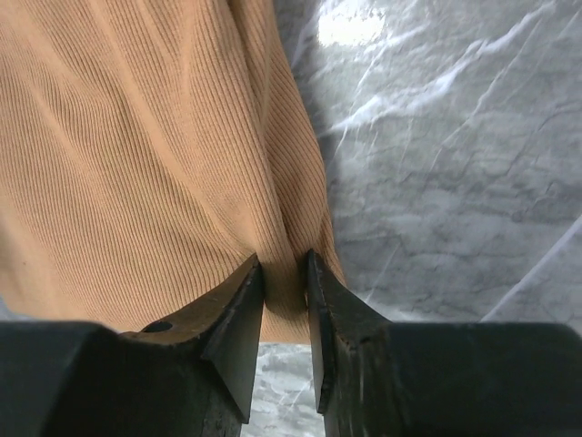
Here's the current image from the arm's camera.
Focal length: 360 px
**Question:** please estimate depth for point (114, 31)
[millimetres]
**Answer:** Looks like 132 mm.

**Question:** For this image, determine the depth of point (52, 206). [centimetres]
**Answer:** Somewhere near 19.0 cm.

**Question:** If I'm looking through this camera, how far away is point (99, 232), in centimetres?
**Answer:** 18.4 cm, roughly.

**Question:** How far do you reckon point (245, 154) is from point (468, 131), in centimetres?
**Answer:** Approximately 7.5 cm.

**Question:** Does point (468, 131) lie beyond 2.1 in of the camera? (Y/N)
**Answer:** Y.

